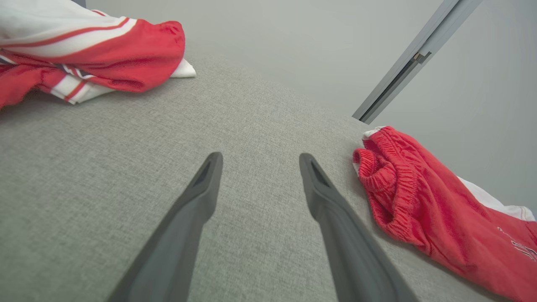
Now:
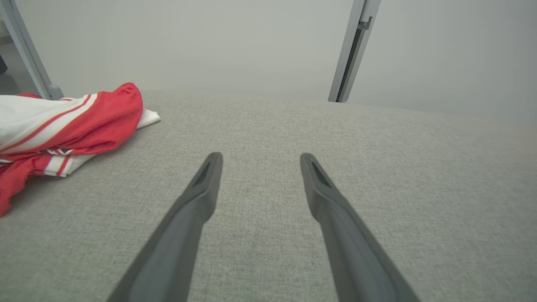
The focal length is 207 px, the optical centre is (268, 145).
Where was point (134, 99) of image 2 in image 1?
[177, 43]
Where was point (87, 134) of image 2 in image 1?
[117, 63]
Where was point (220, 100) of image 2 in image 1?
[259, 79]
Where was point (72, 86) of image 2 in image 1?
[99, 0]
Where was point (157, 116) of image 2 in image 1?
[194, 72]
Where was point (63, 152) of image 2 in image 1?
[82, 74]
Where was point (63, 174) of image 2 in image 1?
[72, 101]
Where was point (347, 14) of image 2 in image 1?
[409, 40]
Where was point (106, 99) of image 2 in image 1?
[145, 30]
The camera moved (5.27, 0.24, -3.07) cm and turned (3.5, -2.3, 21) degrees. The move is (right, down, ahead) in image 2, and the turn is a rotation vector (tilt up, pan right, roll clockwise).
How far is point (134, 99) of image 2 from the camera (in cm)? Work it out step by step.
In image 1: (177, 43)
Lens distortion: small
With the camera's turn undone = (177, 43) rotated by (-3.5, 2.3, -21) degrees = (162, 96)
Disparity in x = 162 - 134 = 28 px
Pixels from centre = 162 - 268 = -106 px
Depth = (focal length · move right - pixels from centre · move ahead) / disparity = (207 · 5.27 - (-106) · (-3.07)) / 28 = (1090.89 - 325.42) / 28 = 765.47 / 28 = 27.3 cm
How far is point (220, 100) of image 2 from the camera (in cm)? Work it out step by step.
In image 1: (259, 79)
Lens distortion: small
With the camera's turn undone = (259, 79) rotated by (-3.5, 2.3, -21) degrees = (247, 99)
Disparity in x = 247 - 220 = 27 px
Pixels from centre = 247 - 268 = -21 px
Depth = (focal length · move right - pixels from centre · move ahead) / disparity = (207 · 5.27 - (-21) · (-3.07)) / 27 = (1090.89 - 64.47) / 27 = 1026.42 / 27 = 38.0 cm
